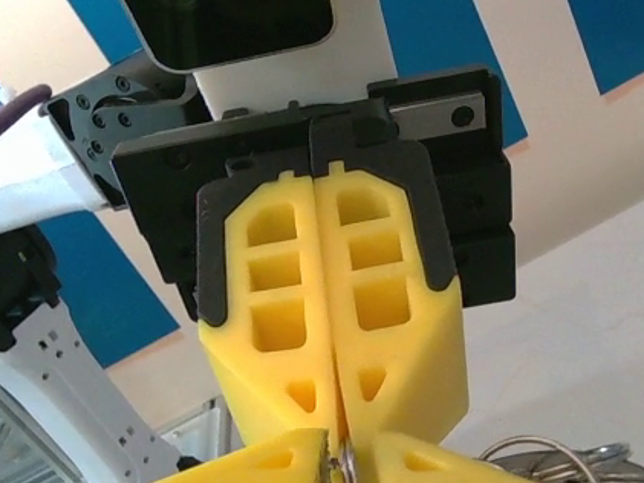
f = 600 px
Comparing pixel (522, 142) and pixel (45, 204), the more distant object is pixel (522, 142).
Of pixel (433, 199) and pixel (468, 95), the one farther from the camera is pixel (468, 95).
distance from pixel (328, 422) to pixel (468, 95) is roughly 94mm
